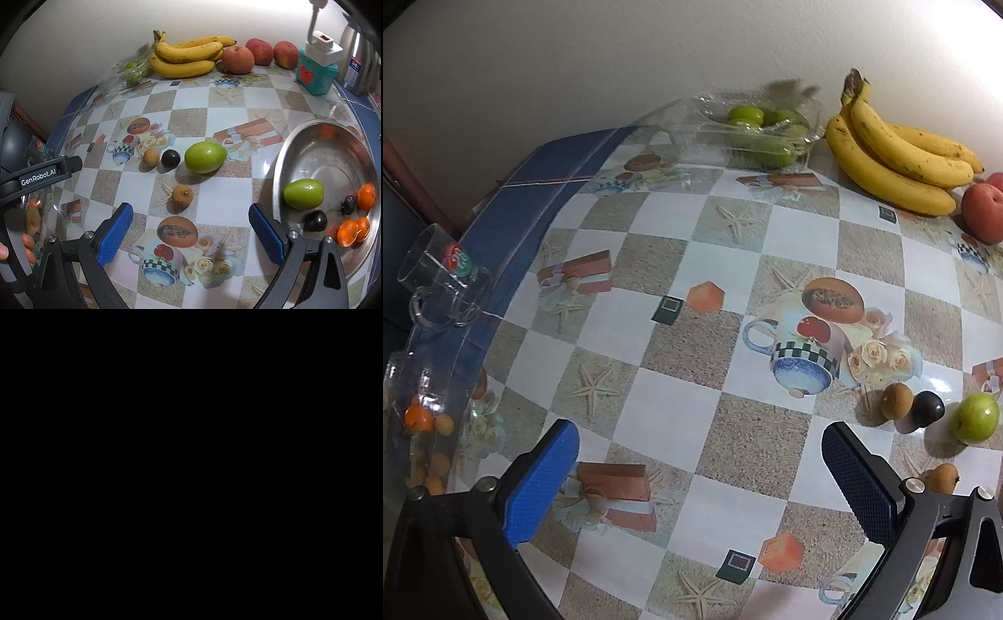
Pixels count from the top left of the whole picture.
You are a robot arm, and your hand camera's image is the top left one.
Which is closest to the camera between the point at column 113, row 148 and the brown longan at column 182, row 194? Tell me briefly. The brown longan at column 182, row 194 sits closer.
Would you say the point at column 143, row 146 sits under 10 centimeters away from the camera? Write 1 for yes and 0 for no. 0
Give the 3D distance separating the point at column 113, row 148 and the brown longan at column 182, row 194. [cm] No need to be exact. Tell me briefly. Looks like 18 centimeters.
From where this photo was taken, how far away is the point at column 237, row 164? [cm] No need to be exact. Tell me briefly. I'd say 19 centimeters.
Measure the straight-line distance from the point at column 189, row 221 to the point at column 168, row 214. [cm] No need to be exact. Tell me briefly. 3 centimeters or so.
